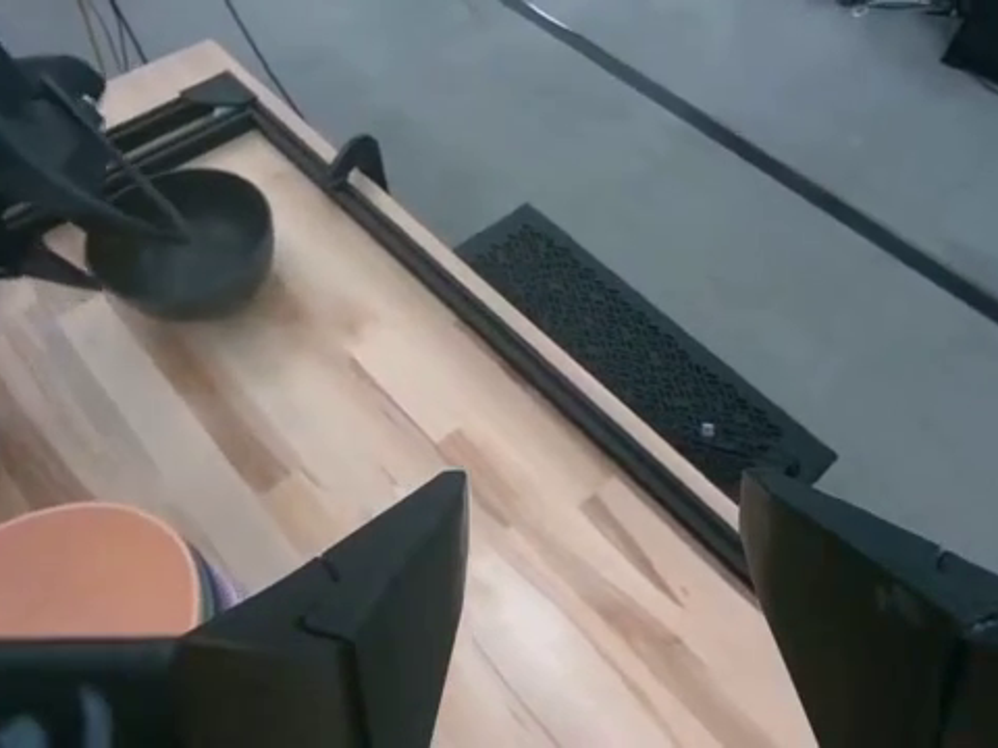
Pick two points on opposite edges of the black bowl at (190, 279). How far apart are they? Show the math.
Real size ≈ 14.4 cm
Edge pixels: (128, 302), (259, 189)
Size in the image = √((259 - 128)² + (302 - 189)²) = 173 px
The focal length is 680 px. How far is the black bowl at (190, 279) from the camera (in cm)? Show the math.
Depth = focal length · real size / size in the image = 680 · 14.4 / 173 = 56.6 cm
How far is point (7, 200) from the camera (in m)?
0.374
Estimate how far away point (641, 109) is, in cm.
218.9
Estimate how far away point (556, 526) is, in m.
0.520
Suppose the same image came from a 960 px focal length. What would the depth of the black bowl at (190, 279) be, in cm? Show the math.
Depth = focal length · real size / size in the image = 960 · 14.4 / 173 = 79.9 cm
